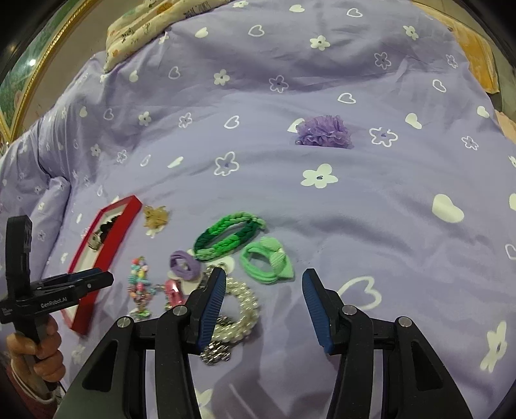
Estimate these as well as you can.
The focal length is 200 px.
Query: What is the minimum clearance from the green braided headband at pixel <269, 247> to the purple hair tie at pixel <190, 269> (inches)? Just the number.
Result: 1.5
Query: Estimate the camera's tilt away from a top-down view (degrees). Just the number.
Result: 44
